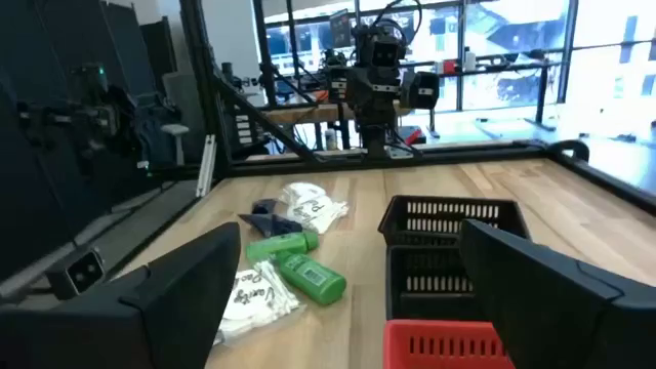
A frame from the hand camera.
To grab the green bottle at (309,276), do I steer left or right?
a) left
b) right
a)
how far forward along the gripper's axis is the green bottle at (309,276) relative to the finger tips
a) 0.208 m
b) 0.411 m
a)
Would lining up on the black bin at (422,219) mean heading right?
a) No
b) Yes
b)
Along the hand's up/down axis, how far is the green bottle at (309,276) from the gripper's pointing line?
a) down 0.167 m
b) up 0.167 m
a)
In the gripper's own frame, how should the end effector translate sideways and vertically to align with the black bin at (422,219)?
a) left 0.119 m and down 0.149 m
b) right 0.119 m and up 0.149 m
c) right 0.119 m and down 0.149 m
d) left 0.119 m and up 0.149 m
c)
